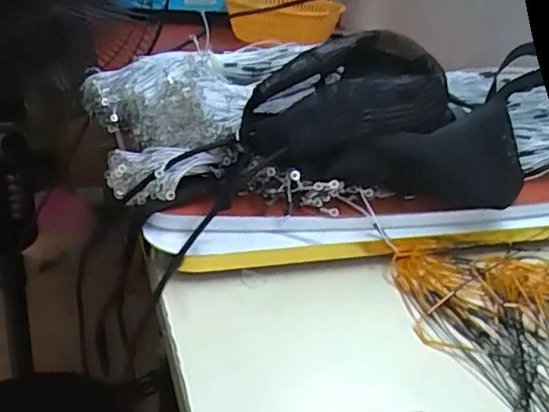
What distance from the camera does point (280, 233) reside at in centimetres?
52.1

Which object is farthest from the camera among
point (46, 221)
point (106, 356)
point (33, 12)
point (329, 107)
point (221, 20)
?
point (46, 221)

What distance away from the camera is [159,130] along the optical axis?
1.829 feet

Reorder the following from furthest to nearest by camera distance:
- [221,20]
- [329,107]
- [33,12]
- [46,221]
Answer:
[46,221] → [221,20] → [33,12] → [329,107]

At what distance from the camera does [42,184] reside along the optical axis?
2.953 ft

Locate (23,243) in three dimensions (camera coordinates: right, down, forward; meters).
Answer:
(-0.413, 0.062, 0.966)

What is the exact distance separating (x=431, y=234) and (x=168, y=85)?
296 millimetres

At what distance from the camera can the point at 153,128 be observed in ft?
1.826

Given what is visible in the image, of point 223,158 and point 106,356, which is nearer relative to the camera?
point 223,158

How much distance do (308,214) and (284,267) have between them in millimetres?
54

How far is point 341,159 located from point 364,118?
0.136 ft

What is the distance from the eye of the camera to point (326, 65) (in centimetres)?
59.7

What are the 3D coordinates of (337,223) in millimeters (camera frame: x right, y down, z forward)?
(57, 16, 529)

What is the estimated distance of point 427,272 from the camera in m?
0.527

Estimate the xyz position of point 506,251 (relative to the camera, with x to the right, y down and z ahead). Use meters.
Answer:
(0.228, 0.044, 0.576)

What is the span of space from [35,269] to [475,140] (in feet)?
4.492

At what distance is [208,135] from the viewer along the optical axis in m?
0.546

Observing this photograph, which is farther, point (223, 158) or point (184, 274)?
point (223, 158)

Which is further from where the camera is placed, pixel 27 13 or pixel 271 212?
pixel 27 13

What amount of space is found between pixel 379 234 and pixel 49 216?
1.251 m

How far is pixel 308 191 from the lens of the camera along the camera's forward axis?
53.1 centimetres

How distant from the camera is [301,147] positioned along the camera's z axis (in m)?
0.506

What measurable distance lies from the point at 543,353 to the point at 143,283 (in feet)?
1.138
